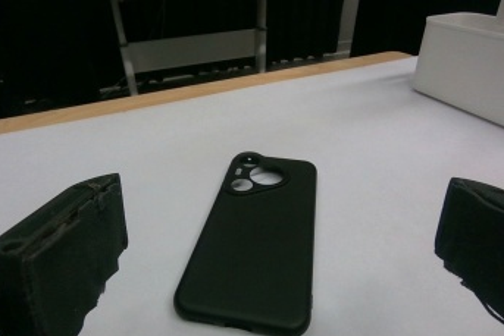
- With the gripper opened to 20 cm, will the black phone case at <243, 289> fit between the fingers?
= yes
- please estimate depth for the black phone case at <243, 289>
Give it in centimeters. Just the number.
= 18.3
